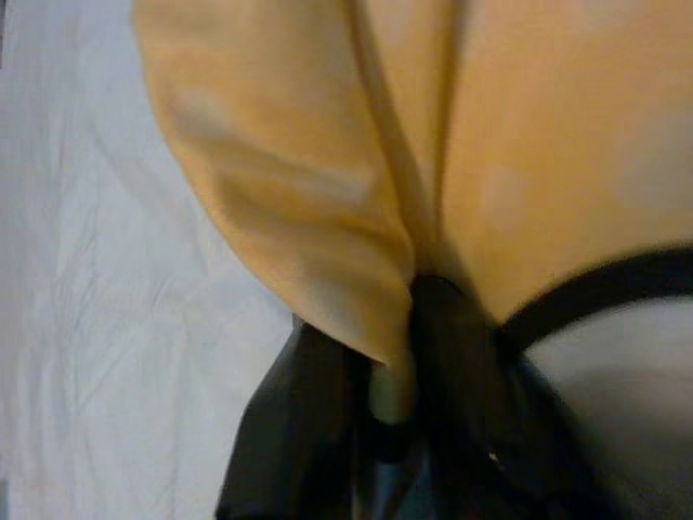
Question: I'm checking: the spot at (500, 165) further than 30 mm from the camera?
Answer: yes

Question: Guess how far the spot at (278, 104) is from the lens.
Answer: 80 mm

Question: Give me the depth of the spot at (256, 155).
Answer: 80 mm

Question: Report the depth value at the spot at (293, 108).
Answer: 80 mm

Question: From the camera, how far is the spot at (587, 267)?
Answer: 72 mm

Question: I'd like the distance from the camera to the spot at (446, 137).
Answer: 83 mm

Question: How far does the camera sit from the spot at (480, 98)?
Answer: 79 mm

